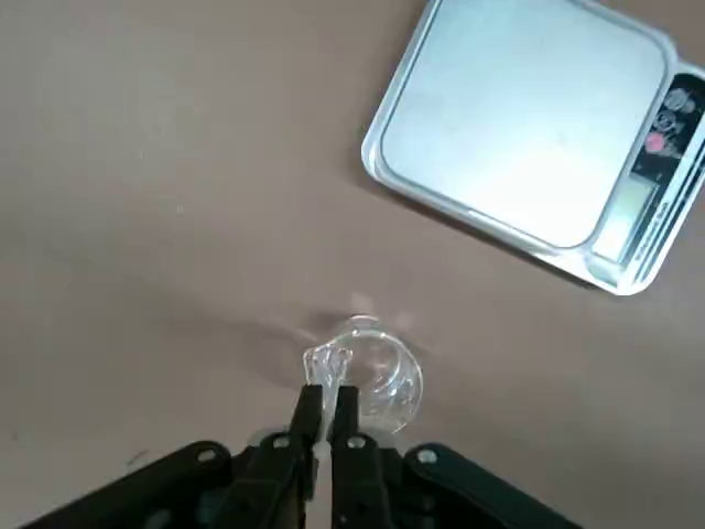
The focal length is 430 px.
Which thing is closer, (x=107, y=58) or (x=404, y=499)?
(x=404, y=499)

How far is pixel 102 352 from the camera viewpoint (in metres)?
0.292

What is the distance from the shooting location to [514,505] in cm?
8.5

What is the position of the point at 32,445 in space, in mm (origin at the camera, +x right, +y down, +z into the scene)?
(-224, 122, 295)

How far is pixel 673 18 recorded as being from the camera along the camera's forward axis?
28.0 cm

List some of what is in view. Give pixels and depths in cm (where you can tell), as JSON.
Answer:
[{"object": "balance", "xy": [528, 131], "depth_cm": 25.0}, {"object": "small beaker", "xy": [386, 375]}]

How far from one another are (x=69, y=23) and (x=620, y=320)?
0.420 meters

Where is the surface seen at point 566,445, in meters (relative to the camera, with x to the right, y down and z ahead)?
(0.147, 0.121, 0.294)

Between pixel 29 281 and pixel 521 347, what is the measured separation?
1.114 feet

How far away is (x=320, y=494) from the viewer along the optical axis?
0.296m

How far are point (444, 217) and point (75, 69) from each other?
0.266 meters

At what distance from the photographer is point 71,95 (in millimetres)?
284

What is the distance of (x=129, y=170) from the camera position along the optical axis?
0.286 metres

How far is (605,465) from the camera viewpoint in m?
0.295

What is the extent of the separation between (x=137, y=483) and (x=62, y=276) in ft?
0.828

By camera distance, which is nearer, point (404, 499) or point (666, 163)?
point (404, 499)

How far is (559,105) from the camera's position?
0.816 ft
